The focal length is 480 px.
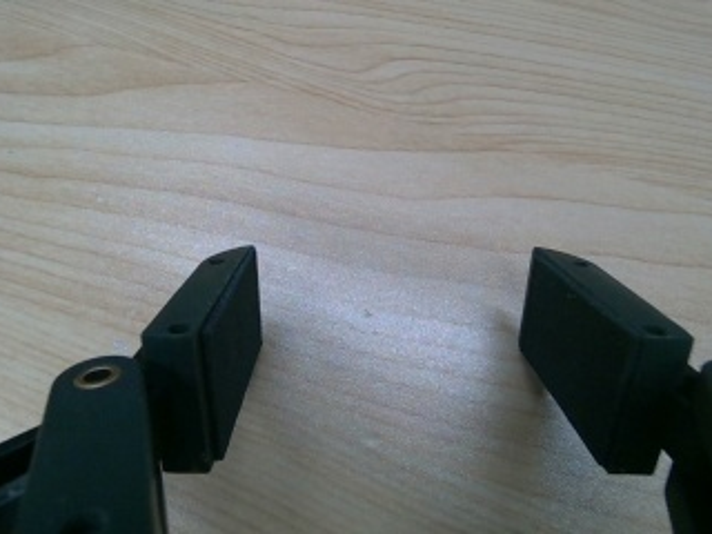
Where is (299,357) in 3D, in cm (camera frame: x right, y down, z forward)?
(-1.2, 2.0, 10.6)

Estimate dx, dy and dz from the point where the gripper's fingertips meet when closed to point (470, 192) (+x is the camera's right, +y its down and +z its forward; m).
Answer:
(0.022, -0.028, 0.015)

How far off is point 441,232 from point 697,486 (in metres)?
0.07

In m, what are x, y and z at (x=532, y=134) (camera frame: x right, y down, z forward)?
(0.050, -0.038, 0.138)

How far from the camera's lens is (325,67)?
0.15 m

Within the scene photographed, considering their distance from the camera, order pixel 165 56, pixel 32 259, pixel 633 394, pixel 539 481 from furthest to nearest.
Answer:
pixel 165 56 → pixel 32 259 → pixel 539 481 → pixel 633 394

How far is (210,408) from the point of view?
68 mm

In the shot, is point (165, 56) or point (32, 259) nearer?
point (32, 259)

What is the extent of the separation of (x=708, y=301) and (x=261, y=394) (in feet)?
0.35

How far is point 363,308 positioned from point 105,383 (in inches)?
2.37

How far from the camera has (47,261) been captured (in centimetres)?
11.6

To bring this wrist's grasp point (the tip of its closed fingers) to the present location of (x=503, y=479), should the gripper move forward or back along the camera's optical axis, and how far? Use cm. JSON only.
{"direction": "back", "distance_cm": 1.8}

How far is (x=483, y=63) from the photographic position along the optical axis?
151mm

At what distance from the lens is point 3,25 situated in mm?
156

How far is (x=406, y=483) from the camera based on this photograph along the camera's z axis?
94 millimetres

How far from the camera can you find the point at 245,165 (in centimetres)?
13.0

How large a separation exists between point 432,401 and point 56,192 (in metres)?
0.11

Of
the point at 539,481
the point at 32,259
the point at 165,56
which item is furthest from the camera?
the point at 165,56

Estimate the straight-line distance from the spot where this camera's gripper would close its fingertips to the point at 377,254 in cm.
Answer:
1.3

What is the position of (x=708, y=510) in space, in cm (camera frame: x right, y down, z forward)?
(4.4, 3.0, 5.9)

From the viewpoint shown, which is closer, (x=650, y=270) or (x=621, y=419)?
(x=621, y=419)

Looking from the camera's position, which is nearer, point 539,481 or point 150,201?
point 539,481

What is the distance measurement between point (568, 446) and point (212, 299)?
0.08 metres

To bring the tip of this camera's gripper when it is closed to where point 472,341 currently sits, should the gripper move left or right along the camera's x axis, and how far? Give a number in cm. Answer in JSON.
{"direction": "right", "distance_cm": 1.8}

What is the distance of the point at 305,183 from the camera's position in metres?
0.13

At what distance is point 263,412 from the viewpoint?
10.0 cm

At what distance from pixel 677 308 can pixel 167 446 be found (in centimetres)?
11.3
